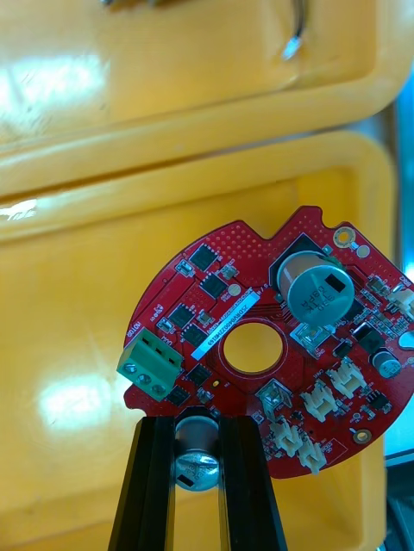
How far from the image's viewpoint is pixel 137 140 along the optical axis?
0.425ft

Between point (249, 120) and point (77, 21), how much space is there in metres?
0.108

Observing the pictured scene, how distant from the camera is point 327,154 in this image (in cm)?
13.9

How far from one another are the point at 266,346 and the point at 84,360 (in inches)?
5.11

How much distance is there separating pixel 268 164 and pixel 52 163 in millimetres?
85

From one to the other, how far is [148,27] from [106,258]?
0.418 ft

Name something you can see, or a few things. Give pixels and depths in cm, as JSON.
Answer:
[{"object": "round red circuit board", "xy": [259, 344], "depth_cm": 24.7}]

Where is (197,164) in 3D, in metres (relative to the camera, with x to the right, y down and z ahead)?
(-0.001, -0.041, 0.135)

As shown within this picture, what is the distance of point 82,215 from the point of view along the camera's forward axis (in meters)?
0.137

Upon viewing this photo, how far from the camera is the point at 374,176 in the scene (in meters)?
0.144

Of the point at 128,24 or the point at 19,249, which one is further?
the point at 19,249

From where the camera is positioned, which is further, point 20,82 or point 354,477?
point 354,477

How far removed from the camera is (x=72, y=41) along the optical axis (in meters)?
0.168

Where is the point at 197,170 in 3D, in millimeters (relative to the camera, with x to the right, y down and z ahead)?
(0, -39, 136)

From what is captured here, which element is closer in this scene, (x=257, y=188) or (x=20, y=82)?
(x=20, y=82)

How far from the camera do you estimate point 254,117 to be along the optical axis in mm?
131

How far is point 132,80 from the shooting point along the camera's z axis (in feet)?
0.583

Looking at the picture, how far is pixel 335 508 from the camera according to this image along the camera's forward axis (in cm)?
26.8
